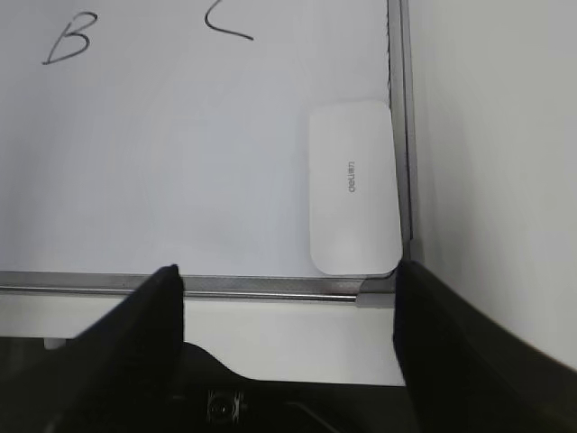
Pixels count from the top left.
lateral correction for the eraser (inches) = 2.0 to the right
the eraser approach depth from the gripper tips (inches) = 7.4
